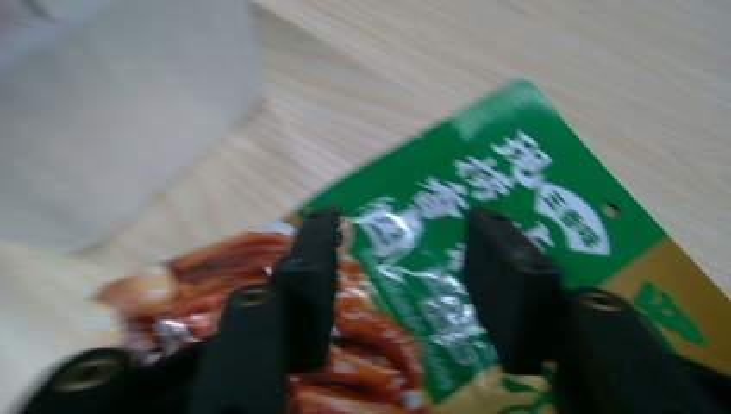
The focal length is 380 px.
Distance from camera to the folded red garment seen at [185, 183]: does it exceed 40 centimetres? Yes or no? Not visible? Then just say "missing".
missing
